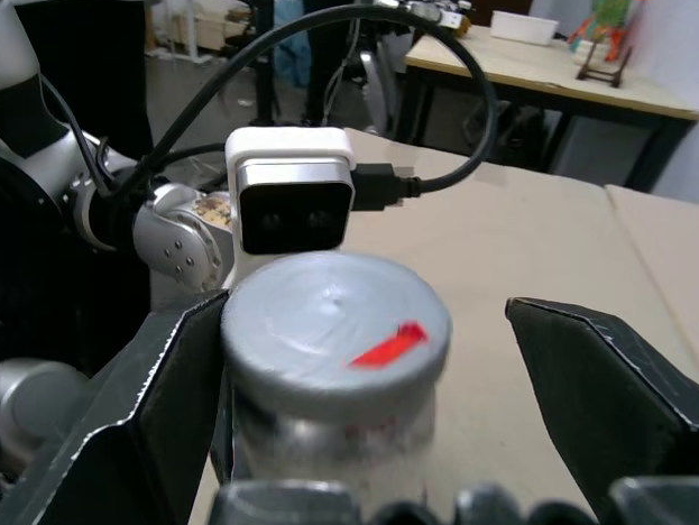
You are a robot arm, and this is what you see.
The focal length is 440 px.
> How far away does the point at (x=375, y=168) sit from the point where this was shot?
About 0.179 metres.
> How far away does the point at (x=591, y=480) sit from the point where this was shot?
About 0.075 metres.
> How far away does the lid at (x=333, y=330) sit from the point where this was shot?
About 0.082 metres.
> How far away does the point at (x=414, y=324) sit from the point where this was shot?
About 0.085 metres.
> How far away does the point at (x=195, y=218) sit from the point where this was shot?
About 0.266 metres.
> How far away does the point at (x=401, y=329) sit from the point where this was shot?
About 0.084 metres.
